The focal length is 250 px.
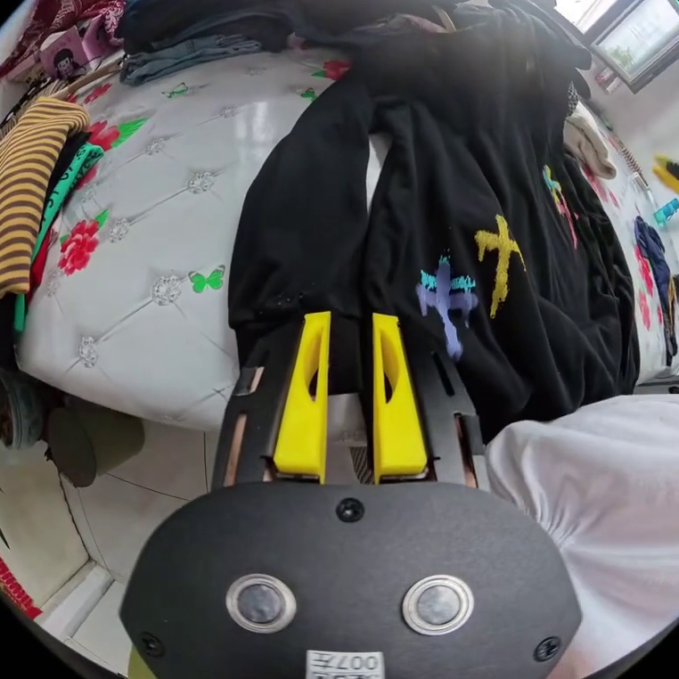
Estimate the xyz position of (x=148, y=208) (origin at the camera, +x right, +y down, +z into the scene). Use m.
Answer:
(-0.269, -0.172, 0.257)

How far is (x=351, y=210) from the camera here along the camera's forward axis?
266mm

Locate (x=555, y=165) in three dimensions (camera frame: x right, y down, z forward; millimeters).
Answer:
(546, -430, 378)

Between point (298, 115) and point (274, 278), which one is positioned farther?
point (298, 115)

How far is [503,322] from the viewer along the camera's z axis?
0.28m

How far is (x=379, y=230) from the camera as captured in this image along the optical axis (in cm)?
27.1

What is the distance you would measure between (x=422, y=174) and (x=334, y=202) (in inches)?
5.62

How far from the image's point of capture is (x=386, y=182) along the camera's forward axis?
0.29m

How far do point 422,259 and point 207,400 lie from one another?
0.973 feet

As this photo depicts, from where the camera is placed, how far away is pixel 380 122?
297 millimetres

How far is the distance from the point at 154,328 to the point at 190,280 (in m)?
0.07

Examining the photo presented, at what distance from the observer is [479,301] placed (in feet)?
0.93

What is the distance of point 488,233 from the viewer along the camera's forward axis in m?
0.28

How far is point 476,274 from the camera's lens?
0.940 ft

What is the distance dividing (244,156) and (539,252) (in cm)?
48.6

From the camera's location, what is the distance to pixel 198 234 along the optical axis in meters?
0.27

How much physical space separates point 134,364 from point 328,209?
0.29 metres

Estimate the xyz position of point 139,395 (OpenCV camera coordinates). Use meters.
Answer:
(-0.236, 0.070, 0.239)

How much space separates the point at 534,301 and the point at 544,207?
0.24 meters
